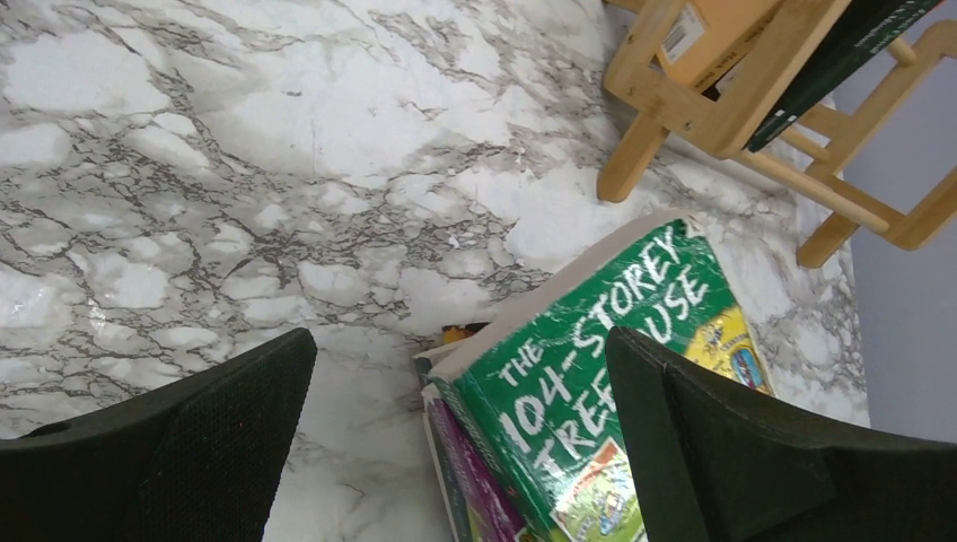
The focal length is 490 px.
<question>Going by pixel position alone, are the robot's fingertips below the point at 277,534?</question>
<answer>no</answer>
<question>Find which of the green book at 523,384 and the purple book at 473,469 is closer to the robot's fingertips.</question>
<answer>the green book</answer>
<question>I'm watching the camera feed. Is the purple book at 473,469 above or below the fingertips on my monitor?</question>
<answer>below</answer>
